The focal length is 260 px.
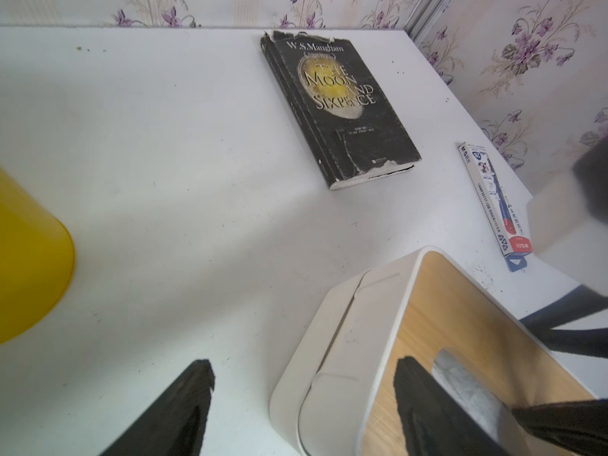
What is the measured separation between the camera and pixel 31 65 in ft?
0.736

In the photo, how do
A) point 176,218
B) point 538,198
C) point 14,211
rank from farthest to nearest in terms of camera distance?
point 176,218
point 14,211
point 538,198

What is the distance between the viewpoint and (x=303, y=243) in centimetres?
25.5

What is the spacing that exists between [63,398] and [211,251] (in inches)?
4.71

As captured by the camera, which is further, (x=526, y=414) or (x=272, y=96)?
(x=272, y=96)

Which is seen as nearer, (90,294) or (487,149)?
(90,294)

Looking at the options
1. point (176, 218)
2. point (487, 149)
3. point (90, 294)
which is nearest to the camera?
point (90, 294)

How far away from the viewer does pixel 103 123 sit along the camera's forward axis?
228 millimetres

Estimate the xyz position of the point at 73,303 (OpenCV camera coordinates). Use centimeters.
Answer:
(-15.5, 4.8, 17.4)

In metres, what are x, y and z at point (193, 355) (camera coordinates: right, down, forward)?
(-0.080, 0.086, 0.187)

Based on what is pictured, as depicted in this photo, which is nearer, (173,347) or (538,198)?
(538,198)

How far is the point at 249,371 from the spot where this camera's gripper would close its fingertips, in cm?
12.1

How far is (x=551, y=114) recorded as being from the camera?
48.5 centimetres

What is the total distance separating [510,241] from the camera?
359 mm

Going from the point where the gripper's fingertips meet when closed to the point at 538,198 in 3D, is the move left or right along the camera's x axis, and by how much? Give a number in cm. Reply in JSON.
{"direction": "right", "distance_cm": 8.8}

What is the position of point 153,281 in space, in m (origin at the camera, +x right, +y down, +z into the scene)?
(-0.114, 0.038, 0.196)

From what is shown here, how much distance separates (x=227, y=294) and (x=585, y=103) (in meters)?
0.664

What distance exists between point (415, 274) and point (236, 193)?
17.6 cm

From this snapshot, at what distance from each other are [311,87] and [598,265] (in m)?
0.314

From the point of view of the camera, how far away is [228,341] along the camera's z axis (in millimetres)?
199

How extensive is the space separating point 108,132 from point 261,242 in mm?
162

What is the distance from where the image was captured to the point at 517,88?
1.670 ft

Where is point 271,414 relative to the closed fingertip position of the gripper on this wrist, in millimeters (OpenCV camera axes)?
(-24, 72, 84)

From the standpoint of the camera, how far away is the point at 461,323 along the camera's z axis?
0.142 metres

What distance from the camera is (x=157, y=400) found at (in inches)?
2.90

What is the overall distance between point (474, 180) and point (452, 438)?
43.7 cm

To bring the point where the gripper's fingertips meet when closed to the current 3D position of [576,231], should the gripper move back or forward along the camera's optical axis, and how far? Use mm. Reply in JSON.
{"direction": "back", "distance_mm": 22}
